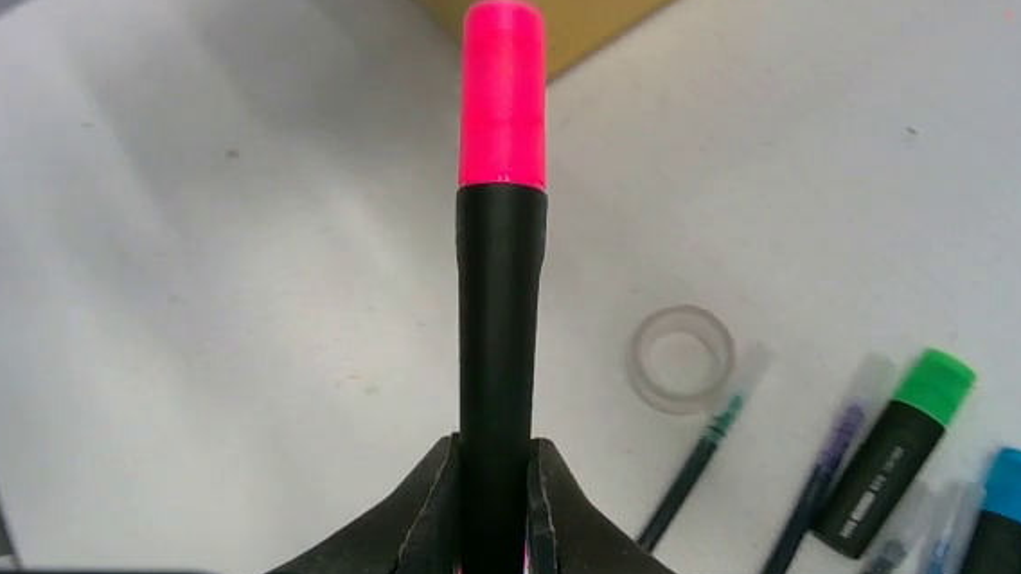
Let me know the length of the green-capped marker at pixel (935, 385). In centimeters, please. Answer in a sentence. It comes to about 11 centimetres.
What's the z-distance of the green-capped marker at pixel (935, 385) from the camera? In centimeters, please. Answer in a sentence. The depth is 32 centimetres.
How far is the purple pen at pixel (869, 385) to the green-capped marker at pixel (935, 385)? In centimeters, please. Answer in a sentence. I'd say 3 centimetres.
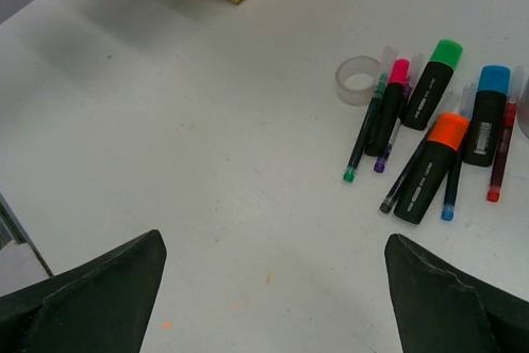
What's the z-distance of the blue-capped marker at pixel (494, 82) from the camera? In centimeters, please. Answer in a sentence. The depth is 38 centimetres.
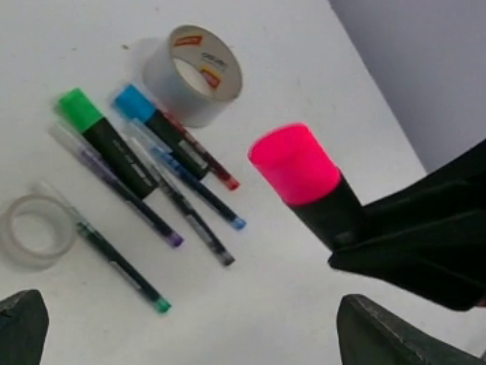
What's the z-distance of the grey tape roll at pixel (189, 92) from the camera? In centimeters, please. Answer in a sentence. The depth is 47 centimetres.
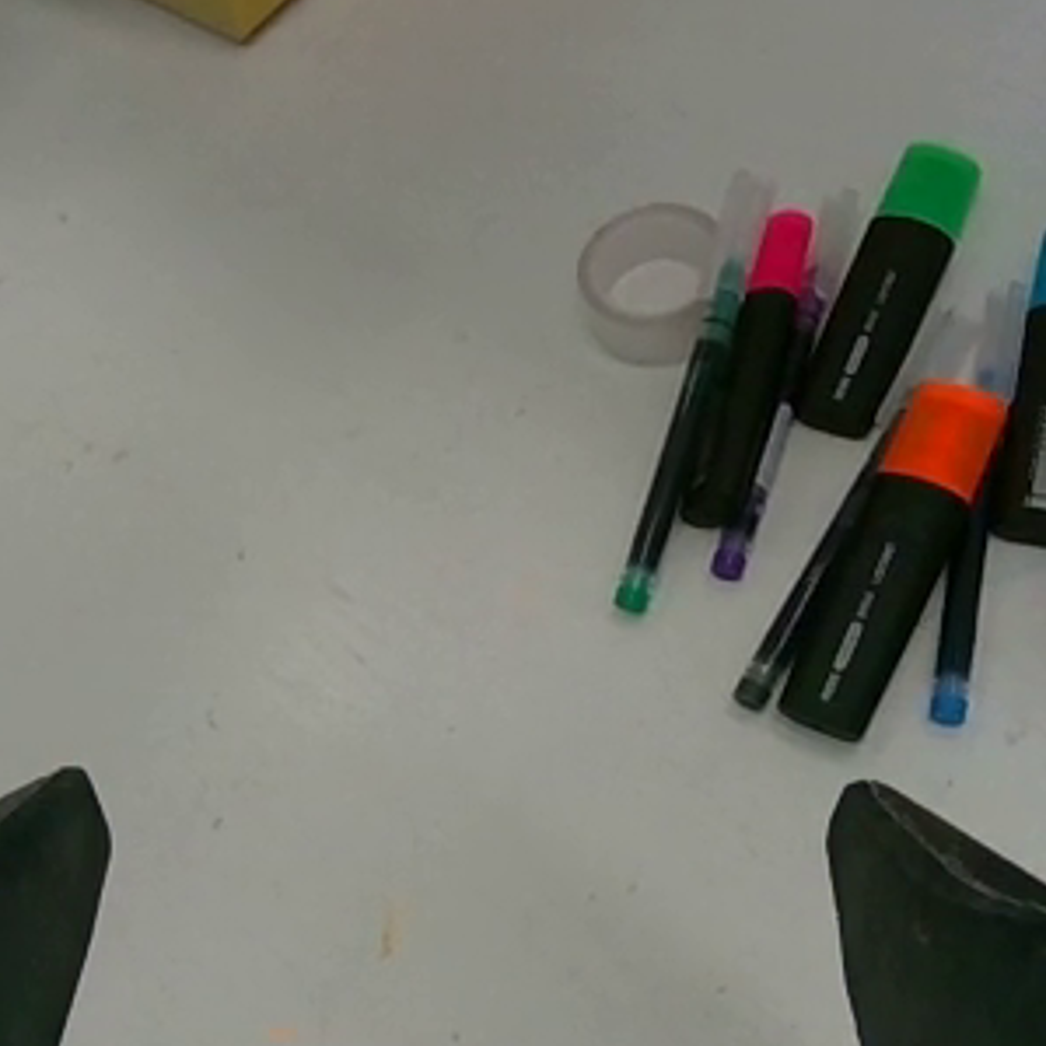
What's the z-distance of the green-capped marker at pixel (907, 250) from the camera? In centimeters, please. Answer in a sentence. The depth is 42 centimetres.
